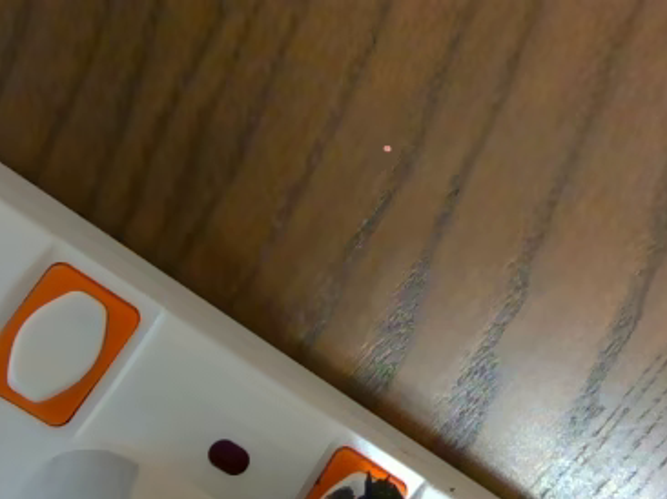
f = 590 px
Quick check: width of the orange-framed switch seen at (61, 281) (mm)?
16
